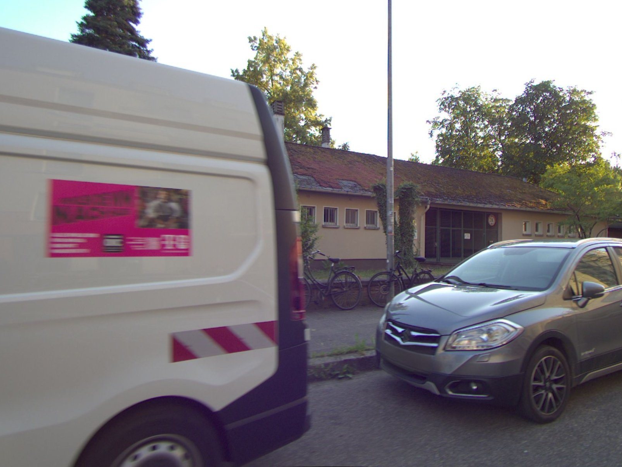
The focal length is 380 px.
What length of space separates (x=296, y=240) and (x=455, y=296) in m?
1.98

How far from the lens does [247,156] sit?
224 cm

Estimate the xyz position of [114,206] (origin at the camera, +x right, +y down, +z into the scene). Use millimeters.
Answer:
(-920, -122, 1852)

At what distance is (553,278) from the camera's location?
347cm

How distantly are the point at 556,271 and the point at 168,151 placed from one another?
3586 millimetres

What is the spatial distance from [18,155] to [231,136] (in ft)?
3.16

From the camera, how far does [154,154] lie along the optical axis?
6.64ft

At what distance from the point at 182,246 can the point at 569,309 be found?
3.40 meters

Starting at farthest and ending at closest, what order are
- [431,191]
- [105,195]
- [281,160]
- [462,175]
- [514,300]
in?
[462,175], [431,191], [514,300], [281,160], [105,195]

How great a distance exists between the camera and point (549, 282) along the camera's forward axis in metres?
3.60

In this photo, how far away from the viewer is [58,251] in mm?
1736

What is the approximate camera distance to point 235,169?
220 centimetres

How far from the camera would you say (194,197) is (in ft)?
6.81

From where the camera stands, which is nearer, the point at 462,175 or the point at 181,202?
the point at 181,202

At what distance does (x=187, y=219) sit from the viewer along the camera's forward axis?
205 centimetres

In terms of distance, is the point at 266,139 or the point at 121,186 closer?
the point at 121,186

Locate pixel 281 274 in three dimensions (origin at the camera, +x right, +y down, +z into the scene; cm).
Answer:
(-17, 23, 227)

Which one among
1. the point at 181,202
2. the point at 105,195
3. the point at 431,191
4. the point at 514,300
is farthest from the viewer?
the point at 431,191

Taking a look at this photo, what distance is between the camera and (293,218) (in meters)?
2.29

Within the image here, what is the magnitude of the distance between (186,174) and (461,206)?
20.1 m

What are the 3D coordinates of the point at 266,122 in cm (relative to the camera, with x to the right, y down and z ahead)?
(-26, -62, 224)

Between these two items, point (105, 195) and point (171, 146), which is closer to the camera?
point (105, 195)

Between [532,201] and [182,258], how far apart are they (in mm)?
26017
